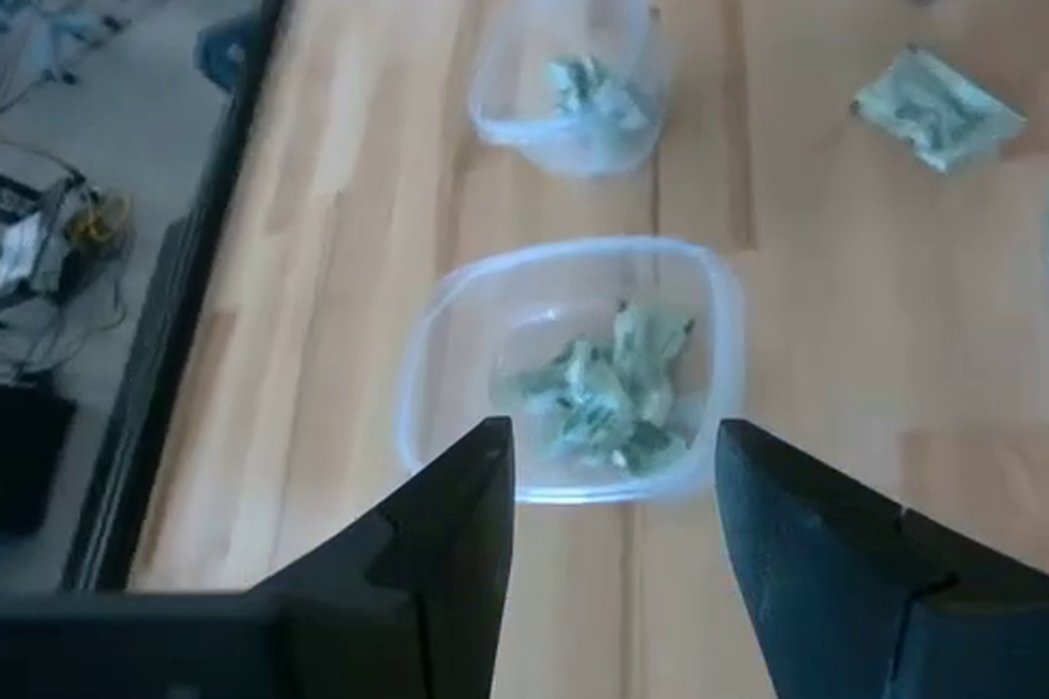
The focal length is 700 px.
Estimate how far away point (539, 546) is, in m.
0.286
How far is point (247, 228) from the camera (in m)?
0.509
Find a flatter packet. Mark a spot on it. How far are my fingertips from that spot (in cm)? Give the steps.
Where the fingertips would meet: pixel (618, 449), depth: about 11.0 cm
Flatter packet: pixel (939, 113), depth: about 25.7 cm
Ahead = object depth - fingertip depth = 25.7 - 11.0 = 14.7 cm
Right of the fingertips: about 13.3 cm
Down from the fingertips: about -9.8 cm
Straight-line distance = sqrt(ahead^2 + right^2 + down^2) = sqrt(14.7^2 + 13.3^2 + (-9.8)^2) = 22.1 cm
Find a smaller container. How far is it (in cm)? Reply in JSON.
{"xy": [578, 16], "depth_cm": 39.6}
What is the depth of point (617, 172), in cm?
33.8
